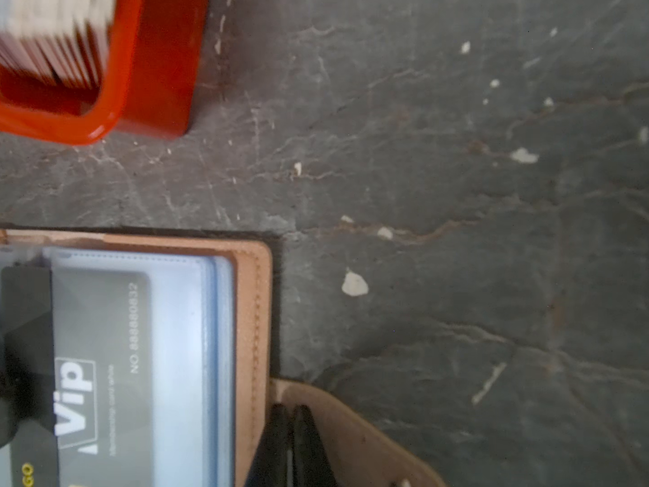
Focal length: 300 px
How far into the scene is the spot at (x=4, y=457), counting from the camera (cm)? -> 9.5 centimetres
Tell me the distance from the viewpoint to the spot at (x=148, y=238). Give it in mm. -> 96 millimetres
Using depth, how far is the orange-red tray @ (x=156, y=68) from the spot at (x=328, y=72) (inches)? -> 1.8 inches
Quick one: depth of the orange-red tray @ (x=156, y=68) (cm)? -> 6.9 centimetres
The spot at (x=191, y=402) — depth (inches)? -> 3.5 inches
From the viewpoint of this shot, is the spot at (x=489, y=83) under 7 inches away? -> yes
